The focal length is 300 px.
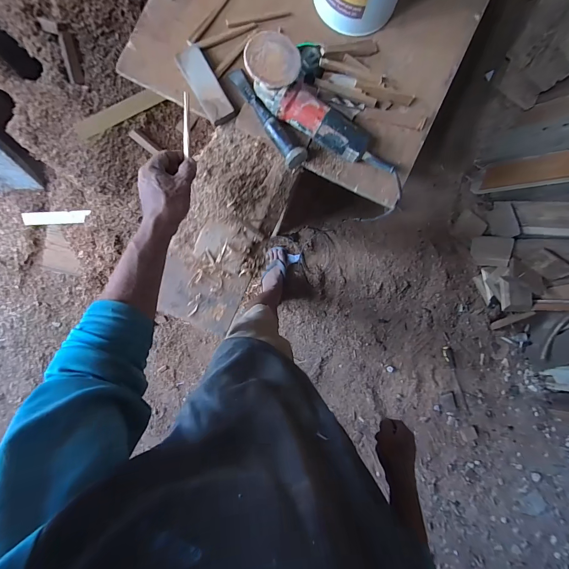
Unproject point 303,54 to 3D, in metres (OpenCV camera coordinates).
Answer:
(0.039, -0.459, 0.607)

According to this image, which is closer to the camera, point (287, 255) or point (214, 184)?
point (214, 184)

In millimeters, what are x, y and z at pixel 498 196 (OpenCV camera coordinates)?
(919, -377, 1310)

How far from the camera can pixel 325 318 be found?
1.344 m

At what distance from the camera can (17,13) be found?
0.775 meters

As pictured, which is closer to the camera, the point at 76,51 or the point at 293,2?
the point at 293,2

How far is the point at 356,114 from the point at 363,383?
110.4cm

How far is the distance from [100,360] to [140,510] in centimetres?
18.0

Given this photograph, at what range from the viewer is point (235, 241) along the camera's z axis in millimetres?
628

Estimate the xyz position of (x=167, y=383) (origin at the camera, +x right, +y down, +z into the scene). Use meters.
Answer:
(-0.493, 0.417, 1.286)

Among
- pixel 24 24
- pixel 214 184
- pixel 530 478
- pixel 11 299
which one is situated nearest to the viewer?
pixel 214 184

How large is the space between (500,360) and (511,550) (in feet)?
3.241

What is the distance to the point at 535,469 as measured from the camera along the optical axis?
1.501m

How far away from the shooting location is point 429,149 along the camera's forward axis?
4.417 feet

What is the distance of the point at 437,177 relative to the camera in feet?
4.437

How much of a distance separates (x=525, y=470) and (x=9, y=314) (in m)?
2.431

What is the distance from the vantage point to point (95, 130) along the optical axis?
36.78 inches

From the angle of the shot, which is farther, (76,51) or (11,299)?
(11,299)

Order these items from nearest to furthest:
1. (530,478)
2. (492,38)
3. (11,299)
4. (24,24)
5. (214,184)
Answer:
(214,184) < (24,24) < (11,299) < (492,38) < (530,478)

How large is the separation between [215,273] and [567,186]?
4.397 feet

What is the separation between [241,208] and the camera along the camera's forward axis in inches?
24.56

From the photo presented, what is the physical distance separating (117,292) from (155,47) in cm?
55.5

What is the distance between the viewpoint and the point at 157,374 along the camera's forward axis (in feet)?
4.220
